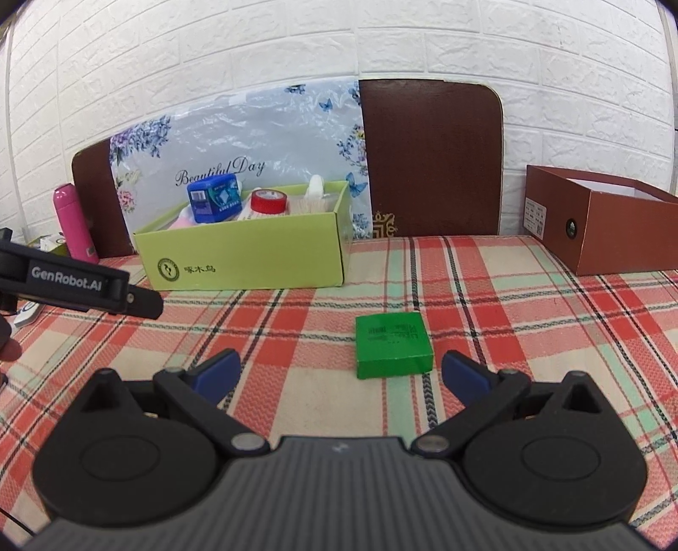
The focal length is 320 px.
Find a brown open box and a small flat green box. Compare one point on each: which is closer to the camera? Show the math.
Brown open box: at (602, 221), depth ≈ 27.5 cm
Small flat green box: at (392, 344), depth ≈ 24.6 cm
Comparison: 24.6 < 27.5
Closer: small flat green box
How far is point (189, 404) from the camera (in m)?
0.07
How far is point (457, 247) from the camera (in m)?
0.41
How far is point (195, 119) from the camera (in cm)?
43.3
